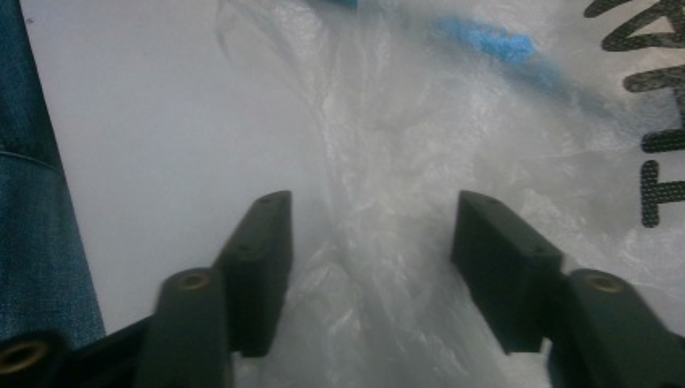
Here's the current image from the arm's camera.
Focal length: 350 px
the camera and point (217, 168) less than 30 centimetres apart?
[A] Yes [B] No

A

Pick the nearer of point (100, 274) and point (306, 359).
[A] point (100, 274) [B] point (306, 359)

B

How far is point (23, 117) from where the picture was taken?
[A] 19 centimetres [B] 30 centimetres

A

